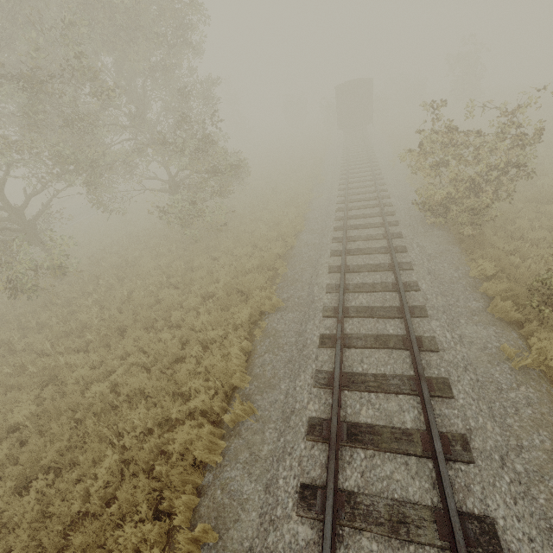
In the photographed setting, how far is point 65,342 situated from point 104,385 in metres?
3.41

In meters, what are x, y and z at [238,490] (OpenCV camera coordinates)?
(-0.62, 3.47, 4.48)

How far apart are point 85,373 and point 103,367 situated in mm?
435

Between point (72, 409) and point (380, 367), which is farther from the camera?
point (72, 409)

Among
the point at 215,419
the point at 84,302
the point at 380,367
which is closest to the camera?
the point at 380,367

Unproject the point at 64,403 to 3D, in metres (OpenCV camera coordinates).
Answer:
(-5.16, 3.08, 6.73)

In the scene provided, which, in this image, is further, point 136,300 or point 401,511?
point 136,300

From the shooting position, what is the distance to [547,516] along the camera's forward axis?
3574 millimetres

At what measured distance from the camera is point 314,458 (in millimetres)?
4523

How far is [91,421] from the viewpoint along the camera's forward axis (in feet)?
19.5

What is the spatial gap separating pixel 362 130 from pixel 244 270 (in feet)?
80.6

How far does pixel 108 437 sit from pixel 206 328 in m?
3.47

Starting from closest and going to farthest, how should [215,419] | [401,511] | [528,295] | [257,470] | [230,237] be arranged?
[401,511] → [257,470] → [215,419] → [528,295] → [230,237]

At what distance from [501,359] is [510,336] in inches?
33.7

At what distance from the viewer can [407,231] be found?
10227 mm

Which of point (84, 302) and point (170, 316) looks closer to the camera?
point (170, 316)

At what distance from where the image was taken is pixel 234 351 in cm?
720

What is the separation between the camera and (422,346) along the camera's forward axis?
5.84 metres

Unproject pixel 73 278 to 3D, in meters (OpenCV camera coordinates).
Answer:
(-9.89, 0.10, 13.44)

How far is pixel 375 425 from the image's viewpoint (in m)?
4.71

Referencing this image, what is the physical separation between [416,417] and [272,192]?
51.4 ft

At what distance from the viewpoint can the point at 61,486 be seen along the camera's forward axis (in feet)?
17.3
